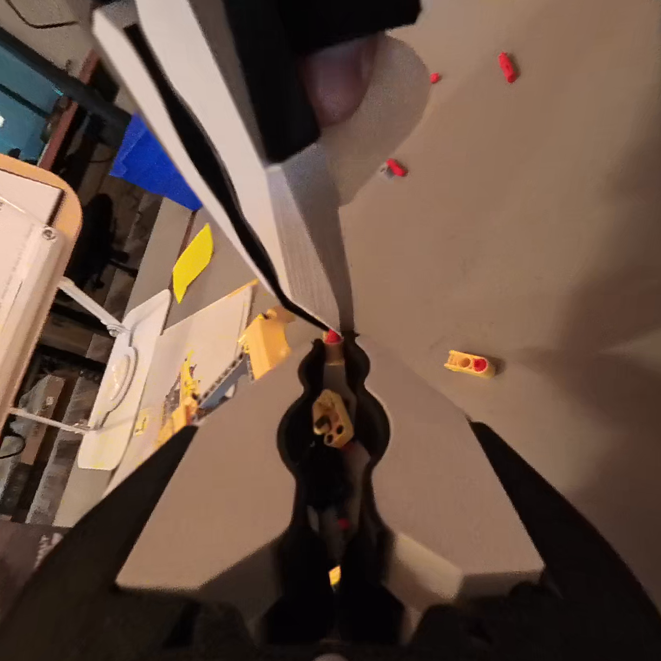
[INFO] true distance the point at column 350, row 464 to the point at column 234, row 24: 195 mm.
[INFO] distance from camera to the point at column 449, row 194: 257 mm.
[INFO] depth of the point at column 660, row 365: 144 mm.
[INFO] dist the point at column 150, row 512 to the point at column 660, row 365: 161 mm.
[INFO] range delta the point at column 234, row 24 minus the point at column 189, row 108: -29 mm.
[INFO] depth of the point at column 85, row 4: 121 mm.
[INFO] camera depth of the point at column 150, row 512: 72 mm.
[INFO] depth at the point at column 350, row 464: 226 mm.
